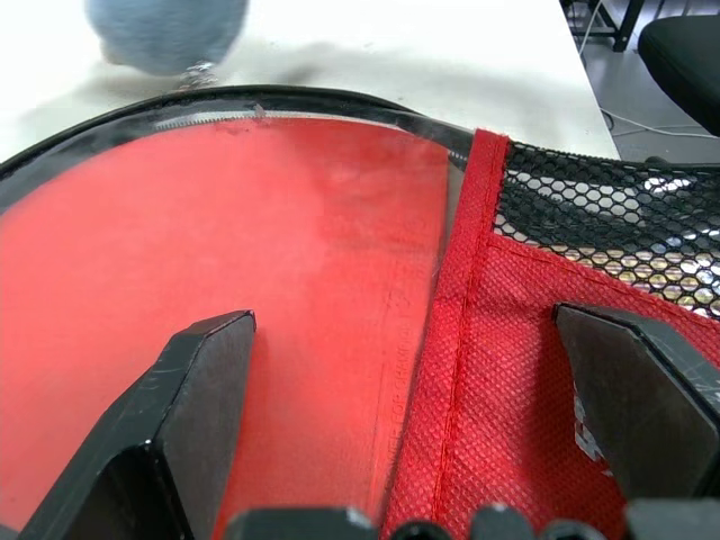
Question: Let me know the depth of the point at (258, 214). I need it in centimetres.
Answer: 13.6cm

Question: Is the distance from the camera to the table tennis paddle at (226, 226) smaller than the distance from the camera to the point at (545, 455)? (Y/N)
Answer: N

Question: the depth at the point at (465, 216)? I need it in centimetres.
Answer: 12.0cm

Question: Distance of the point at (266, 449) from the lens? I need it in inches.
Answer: 3.6in

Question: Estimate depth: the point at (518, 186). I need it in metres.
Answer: 0.131m

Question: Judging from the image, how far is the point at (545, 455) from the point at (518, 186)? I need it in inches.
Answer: 3.0in

